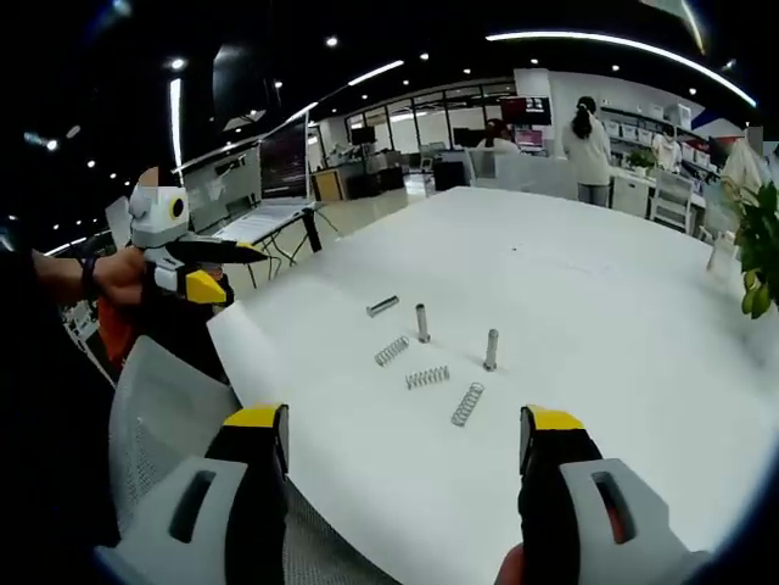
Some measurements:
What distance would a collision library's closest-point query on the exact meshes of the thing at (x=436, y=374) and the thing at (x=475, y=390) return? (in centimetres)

3.2 centimetres

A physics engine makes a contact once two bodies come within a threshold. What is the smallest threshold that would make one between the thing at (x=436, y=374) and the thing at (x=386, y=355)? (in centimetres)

4.1 centimetres

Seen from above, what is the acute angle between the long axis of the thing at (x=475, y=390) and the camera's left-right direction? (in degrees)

53 degrees

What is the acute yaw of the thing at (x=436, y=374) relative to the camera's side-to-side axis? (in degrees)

9 degrees

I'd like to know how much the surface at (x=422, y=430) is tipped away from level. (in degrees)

0 degrees

